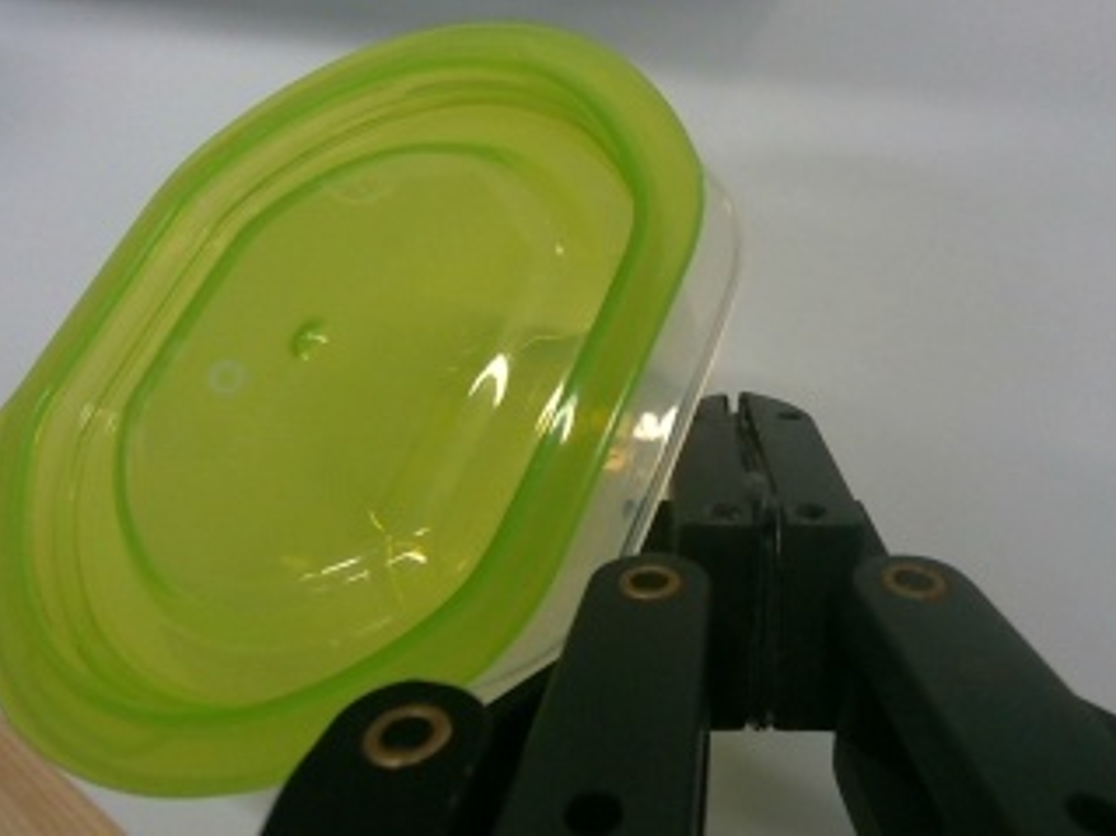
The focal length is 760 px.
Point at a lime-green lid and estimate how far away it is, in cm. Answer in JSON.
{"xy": [281, 466], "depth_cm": 17.1}
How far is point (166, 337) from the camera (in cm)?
19.6
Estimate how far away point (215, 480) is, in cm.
17.4
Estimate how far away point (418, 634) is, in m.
0.13
